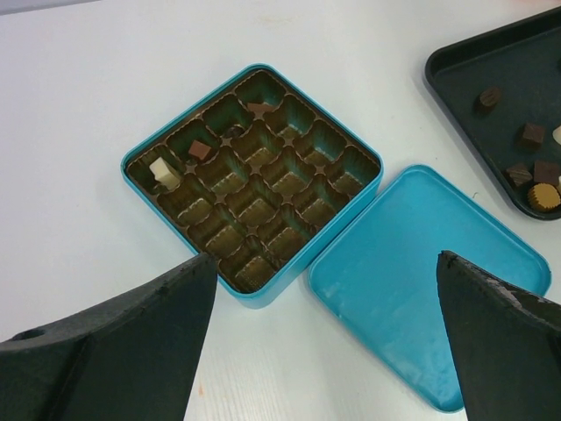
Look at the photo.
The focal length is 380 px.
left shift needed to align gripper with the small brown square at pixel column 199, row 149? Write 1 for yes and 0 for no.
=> 1
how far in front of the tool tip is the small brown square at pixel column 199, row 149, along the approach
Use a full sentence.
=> The approach depth from the fingertips to the small brown square at pixel column 199, row 149 is about 20.3cm.
